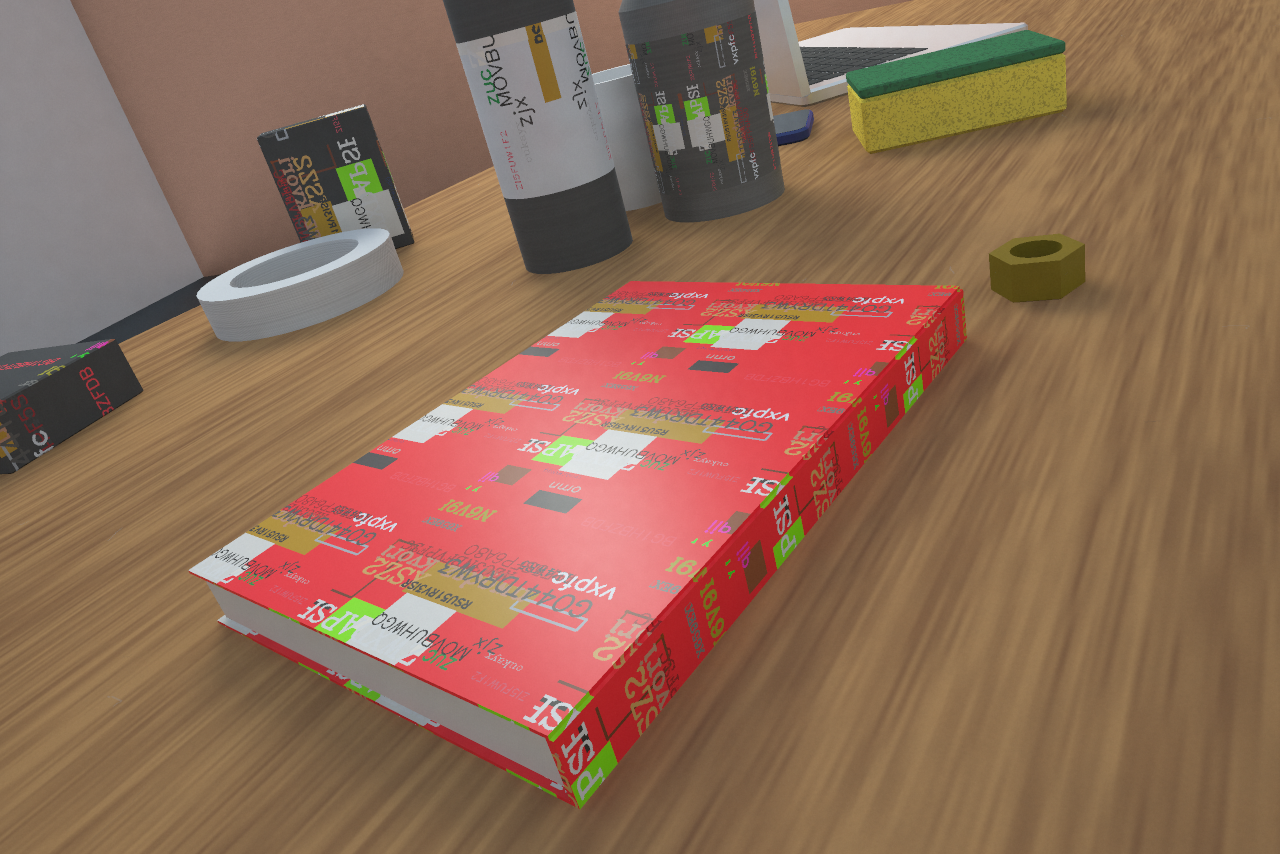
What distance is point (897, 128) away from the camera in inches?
20.16

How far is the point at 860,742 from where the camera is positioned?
158 millimetres

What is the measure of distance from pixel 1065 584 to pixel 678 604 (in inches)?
3.08

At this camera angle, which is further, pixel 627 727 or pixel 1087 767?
pixel 627 727

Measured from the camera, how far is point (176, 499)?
0.324 meters

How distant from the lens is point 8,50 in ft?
11.235

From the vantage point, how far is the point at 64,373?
41.4 centimetres

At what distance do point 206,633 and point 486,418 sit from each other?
9.7 cm

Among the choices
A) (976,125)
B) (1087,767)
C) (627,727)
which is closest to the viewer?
(1087,767)

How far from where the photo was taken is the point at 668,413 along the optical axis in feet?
0.817

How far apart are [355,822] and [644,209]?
16.64 inches

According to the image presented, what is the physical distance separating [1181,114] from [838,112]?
25.2cm

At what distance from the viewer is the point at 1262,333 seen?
0.246 metres

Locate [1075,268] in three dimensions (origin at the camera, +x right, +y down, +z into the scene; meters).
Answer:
(0.143, -0.052, 0.295)

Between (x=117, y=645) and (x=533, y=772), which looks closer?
(x=533, y=772)

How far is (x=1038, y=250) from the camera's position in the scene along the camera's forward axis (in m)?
0.309

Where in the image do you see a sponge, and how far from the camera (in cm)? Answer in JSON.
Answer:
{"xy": [957, 90], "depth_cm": 50.0}

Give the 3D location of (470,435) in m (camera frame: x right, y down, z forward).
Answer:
(-0.051, 0.003, 0.268)
